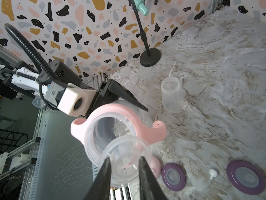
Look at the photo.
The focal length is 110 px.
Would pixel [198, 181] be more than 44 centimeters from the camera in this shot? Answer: Nope
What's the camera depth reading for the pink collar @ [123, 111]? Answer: Around 11.7 centimeters
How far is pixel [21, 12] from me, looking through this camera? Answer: Around 41.5 centimeters
